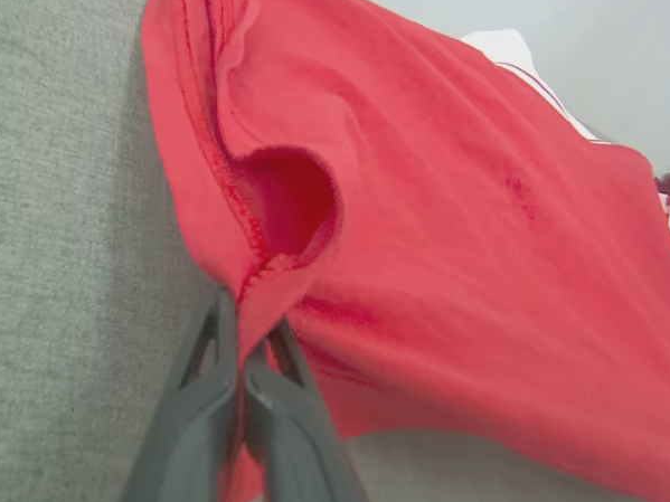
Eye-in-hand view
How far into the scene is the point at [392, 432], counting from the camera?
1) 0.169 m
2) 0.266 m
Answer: 1)
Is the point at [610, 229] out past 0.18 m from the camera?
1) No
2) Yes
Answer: 2)
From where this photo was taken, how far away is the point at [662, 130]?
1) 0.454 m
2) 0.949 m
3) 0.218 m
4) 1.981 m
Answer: 2)
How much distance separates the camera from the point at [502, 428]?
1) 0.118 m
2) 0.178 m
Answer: 2)
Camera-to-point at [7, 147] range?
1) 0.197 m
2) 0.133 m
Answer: 2)
